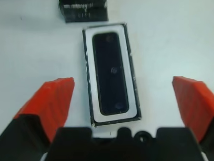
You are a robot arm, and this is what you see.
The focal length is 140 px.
Determine the physical width of the box near (90, 79). (Unit: centimetres) Digits only. Answer: 4.7
How much does the box near (90, 79) measure along its longest side (centimetres)? Digits only. Answer: 10.3
At what distance from the camera does the box near (90, 79) appear (centimetres)? Digits only. Answer: 14.4
